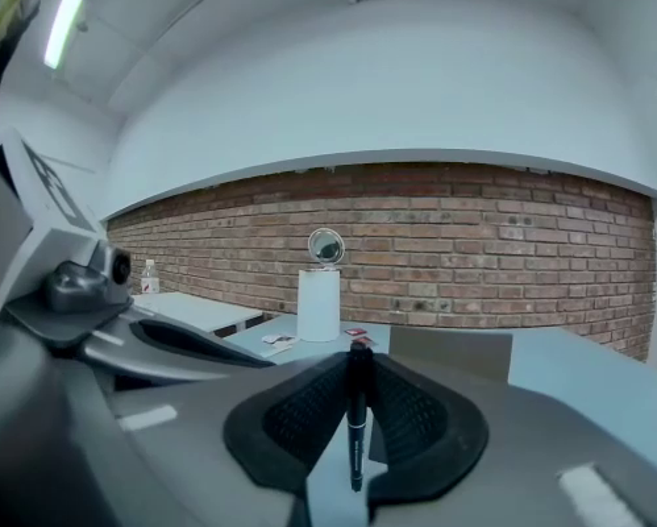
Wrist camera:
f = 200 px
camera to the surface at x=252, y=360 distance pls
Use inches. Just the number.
4.6
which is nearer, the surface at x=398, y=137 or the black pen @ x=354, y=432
black pen @ x=354, y=432
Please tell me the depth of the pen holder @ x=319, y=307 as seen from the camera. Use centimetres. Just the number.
58.1
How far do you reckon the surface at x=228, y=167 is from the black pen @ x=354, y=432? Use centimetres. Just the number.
108.8
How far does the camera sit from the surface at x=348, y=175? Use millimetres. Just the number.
806
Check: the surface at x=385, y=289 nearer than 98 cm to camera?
Yes.
